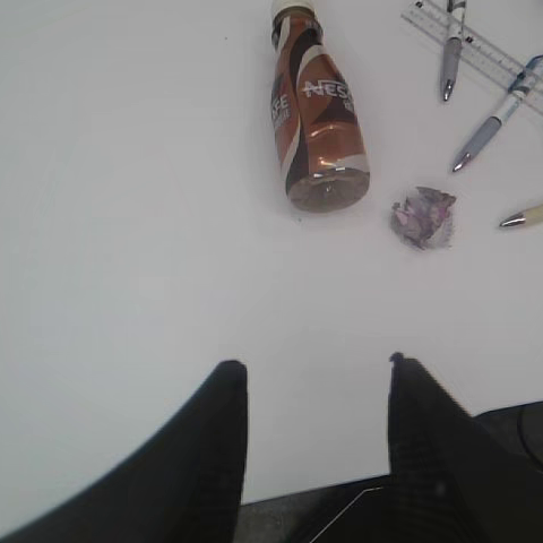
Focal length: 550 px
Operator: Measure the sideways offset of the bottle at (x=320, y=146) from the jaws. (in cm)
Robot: Right: 0.3 centimetres
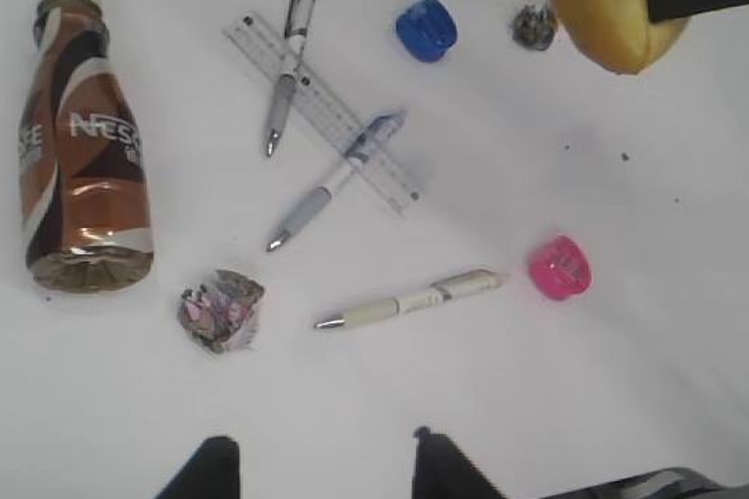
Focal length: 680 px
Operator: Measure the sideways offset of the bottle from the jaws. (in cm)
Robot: Left: 10.7 centimetres
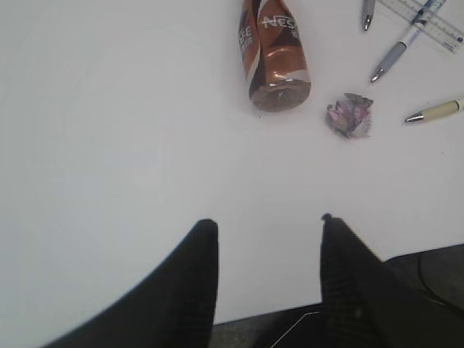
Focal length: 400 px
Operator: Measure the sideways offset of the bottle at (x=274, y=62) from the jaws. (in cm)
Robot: Right: 0.6 centimetres
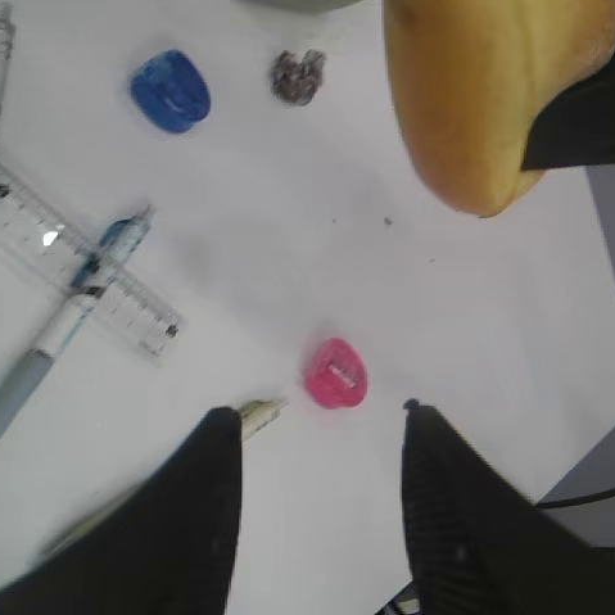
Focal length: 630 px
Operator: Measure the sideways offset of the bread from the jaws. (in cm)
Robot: Right: 4.1 centimetres
